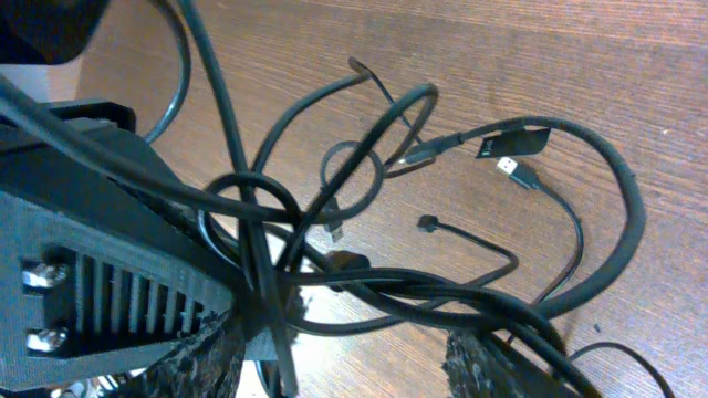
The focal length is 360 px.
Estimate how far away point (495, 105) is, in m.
0.294
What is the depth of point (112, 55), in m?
0.634
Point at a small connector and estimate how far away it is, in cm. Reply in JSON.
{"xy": [522, 175], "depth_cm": 28.0}
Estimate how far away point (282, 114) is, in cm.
41.5
